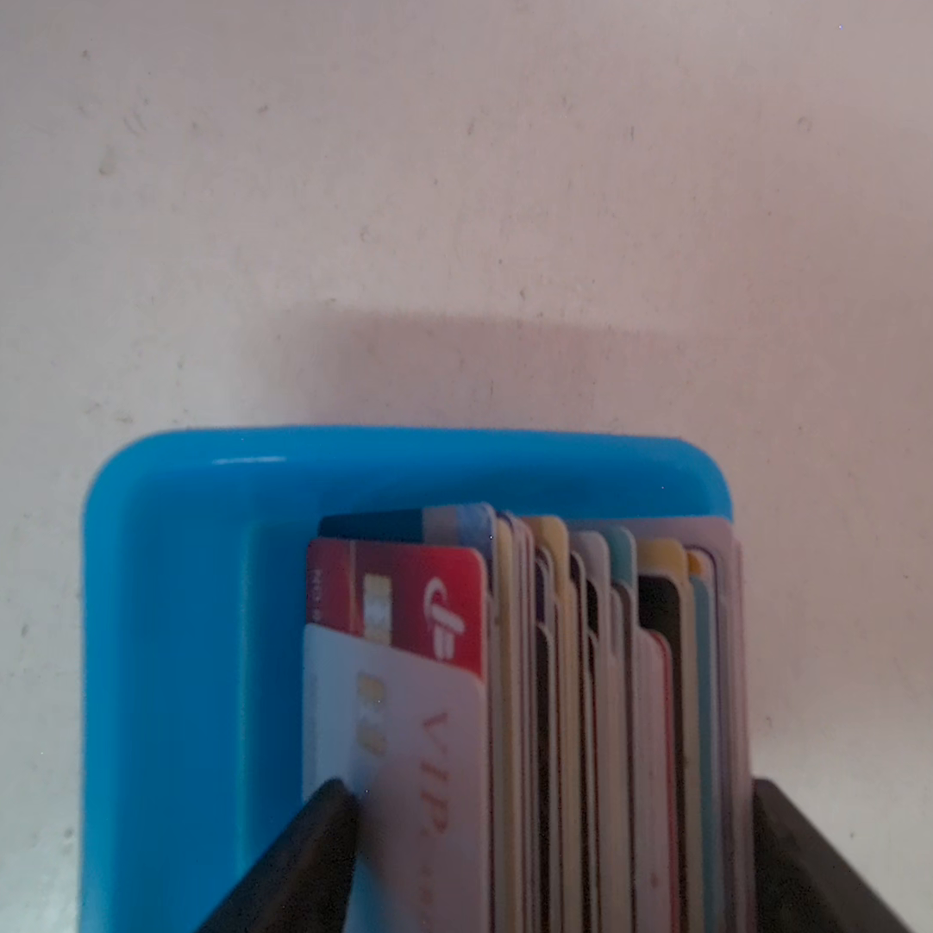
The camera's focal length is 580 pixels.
- distance camera to the credit cards near (x=551, y=685) (millimeters): 82
- finger alignment to the credit cards near (x=551, y=685) (millimeters): 3 to the right, 27 up
